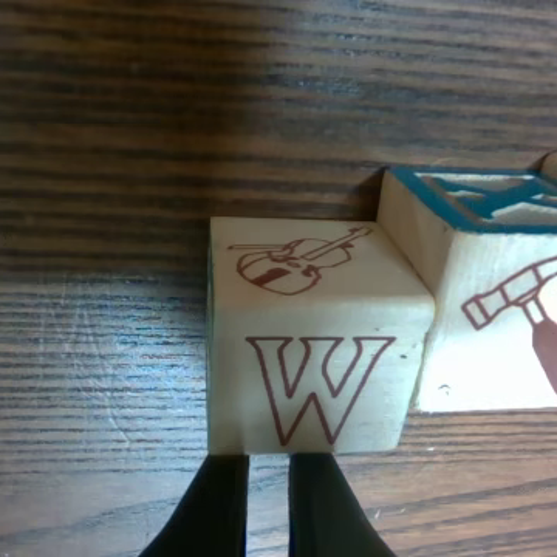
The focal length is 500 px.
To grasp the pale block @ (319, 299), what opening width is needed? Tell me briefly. A gripper closing on the pale block @ (319, 299) needs an opening of about 3.0 centimeters.
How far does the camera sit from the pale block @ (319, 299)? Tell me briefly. The distance from the camera to the pale block @ (319, 299) is 6.6 centimeters.
